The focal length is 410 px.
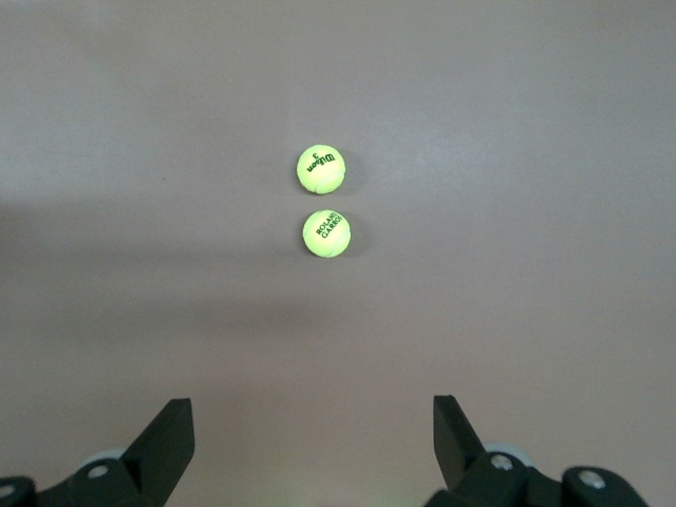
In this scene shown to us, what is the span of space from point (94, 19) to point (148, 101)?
0.136 meters

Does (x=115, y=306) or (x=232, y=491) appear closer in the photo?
(x=115, y=306)

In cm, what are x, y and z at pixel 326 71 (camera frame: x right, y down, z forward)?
(-2.0, -26.8, 59.4)

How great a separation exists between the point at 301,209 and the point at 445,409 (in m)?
0.512

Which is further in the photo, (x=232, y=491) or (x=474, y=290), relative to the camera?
(x=232, y=491)

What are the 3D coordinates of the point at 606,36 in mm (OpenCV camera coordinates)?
(380, -313, 579)

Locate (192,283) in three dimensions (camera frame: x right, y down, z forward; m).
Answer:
(-0.234, 0.045, 0.646)

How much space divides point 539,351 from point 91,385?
739mm

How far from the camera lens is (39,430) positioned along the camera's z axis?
690 millimetres

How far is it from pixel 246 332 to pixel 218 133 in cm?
31.1

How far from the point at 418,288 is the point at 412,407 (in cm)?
20.0

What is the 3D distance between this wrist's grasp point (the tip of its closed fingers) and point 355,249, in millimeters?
476

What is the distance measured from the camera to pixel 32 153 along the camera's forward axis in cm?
62.0

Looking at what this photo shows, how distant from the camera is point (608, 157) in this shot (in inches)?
23.78

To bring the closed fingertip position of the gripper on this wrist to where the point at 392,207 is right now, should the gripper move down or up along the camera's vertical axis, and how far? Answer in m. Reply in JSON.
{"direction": "up", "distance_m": 0.132}

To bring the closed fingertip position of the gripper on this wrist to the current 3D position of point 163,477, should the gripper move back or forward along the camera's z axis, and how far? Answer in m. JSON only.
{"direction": "back", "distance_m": 0.039}

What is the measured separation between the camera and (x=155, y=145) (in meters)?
0.614

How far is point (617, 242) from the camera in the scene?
0.623 meters

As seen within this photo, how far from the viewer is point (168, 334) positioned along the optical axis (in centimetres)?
66.0

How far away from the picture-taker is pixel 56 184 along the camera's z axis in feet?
2.054

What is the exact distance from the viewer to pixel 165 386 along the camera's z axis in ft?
2.212

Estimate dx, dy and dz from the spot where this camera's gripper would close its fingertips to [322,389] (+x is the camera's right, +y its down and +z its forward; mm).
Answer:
(-19, 160, 507)

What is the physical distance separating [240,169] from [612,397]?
69.9 cm

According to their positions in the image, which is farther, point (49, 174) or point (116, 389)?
point (116, 389)

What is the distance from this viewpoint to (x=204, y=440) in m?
0.689
